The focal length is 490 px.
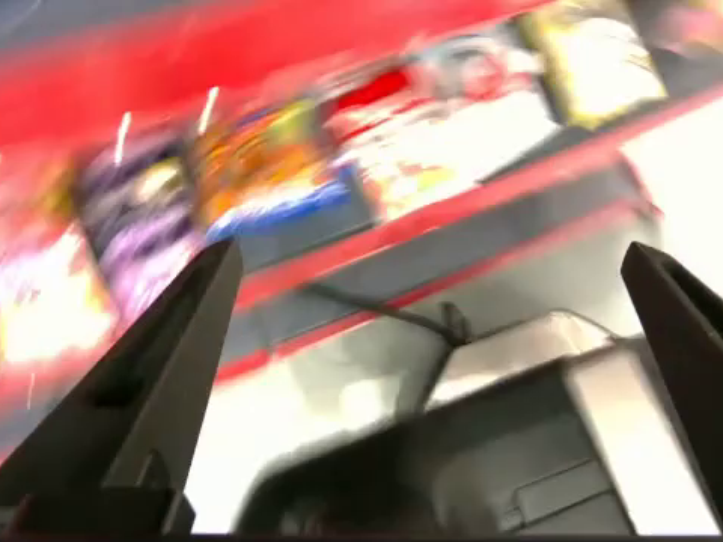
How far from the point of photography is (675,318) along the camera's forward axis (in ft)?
0.311

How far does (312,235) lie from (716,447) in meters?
0.502

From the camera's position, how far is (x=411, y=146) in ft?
1.879

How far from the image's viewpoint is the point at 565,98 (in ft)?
2.084

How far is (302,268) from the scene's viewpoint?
56.8 cm

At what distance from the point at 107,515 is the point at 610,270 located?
1.193 meters

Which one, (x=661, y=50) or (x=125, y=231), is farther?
(x=661, y=50)

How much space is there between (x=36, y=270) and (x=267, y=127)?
28.0 centimetres

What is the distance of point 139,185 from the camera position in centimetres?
55.9

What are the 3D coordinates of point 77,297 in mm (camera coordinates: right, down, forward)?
(-293, 28, 532)

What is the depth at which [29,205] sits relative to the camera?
0.532 metres

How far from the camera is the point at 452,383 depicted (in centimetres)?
88.5

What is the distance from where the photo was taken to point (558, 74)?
0.631 meters

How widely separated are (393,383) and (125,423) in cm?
96.9

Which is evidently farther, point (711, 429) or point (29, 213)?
point (29, 213)

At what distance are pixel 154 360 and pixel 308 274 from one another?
0.490m

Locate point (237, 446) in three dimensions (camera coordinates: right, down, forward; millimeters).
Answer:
(-247, 354, 1005)

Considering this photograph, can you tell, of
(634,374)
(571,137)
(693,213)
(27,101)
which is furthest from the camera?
(693,213)

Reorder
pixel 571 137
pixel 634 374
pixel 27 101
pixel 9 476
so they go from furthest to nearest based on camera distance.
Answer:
pixel 571 137, pixel 634 374, pixel 27 101, pixel 9 476

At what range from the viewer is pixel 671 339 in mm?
97

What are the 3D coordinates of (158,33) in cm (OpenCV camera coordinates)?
(-7.5, -8.9, 19.1)

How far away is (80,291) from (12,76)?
0.395 m

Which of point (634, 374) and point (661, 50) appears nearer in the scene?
point (634, 374)
